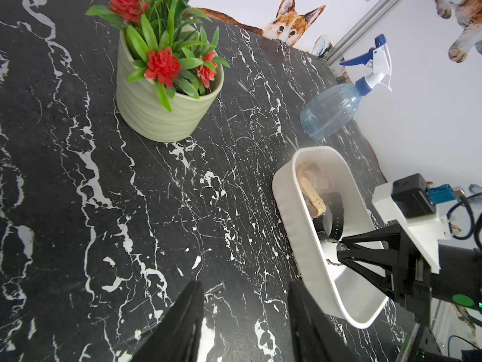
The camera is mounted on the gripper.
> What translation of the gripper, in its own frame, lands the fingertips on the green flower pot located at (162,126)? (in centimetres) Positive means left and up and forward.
+9.4, +3.4, +16.0
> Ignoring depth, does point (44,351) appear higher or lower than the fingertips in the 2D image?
lower
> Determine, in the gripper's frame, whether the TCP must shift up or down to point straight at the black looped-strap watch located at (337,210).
down
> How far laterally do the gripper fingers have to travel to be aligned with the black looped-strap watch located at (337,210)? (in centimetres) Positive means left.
-15.9
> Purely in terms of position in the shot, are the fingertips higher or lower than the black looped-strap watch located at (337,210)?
lower
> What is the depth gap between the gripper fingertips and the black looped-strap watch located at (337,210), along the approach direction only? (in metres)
0.232
